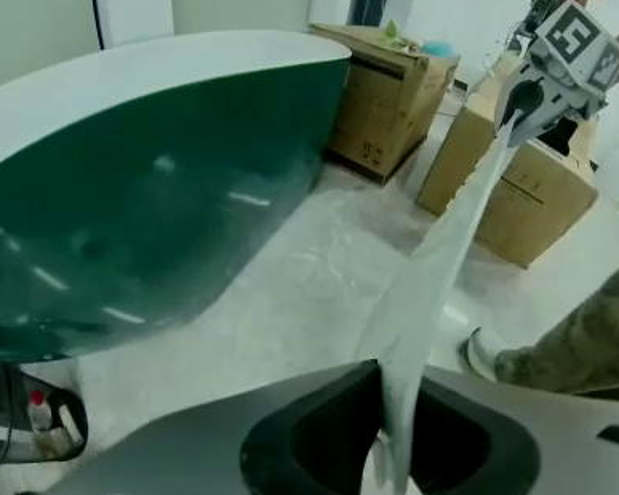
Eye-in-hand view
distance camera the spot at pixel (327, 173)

1049 mm

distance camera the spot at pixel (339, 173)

1055 mm

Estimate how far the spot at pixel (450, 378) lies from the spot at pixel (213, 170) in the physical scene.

430 mm

